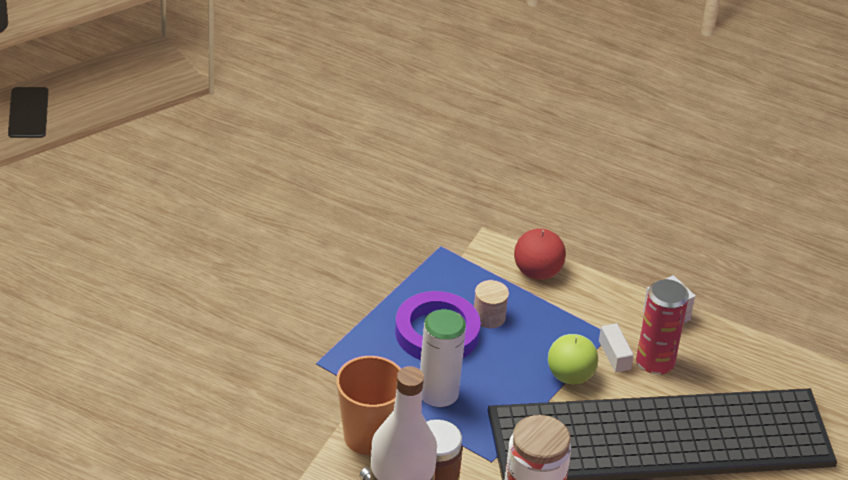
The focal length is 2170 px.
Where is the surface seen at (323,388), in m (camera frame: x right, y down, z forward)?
(-0.177, 0.261, 3.810)

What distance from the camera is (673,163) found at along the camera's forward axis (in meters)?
4.320

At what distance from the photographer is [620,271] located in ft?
13.382

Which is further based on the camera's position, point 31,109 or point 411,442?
point 31,109

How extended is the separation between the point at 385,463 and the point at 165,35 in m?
2.165

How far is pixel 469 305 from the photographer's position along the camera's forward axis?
115.29 inches

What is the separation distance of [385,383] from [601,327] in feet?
1.088

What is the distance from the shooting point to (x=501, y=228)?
13.604 feet

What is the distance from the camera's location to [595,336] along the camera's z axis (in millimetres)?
2934

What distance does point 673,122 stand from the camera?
4415 millimetres

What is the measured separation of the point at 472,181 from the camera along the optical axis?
4242 millimetres

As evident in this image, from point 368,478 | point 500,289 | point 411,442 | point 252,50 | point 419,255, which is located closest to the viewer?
point 411,442

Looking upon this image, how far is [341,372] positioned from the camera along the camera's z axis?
2717mm

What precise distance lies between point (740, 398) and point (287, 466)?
1.066 metres

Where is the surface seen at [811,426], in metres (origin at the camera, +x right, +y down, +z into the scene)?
(0.503, 0.242, 2.813)

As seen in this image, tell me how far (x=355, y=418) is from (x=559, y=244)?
0.447 meters

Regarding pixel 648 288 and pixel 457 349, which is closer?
pixel 457 349

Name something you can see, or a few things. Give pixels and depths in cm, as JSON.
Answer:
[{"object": "cylinder", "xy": [491, 303], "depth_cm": 290.1}]
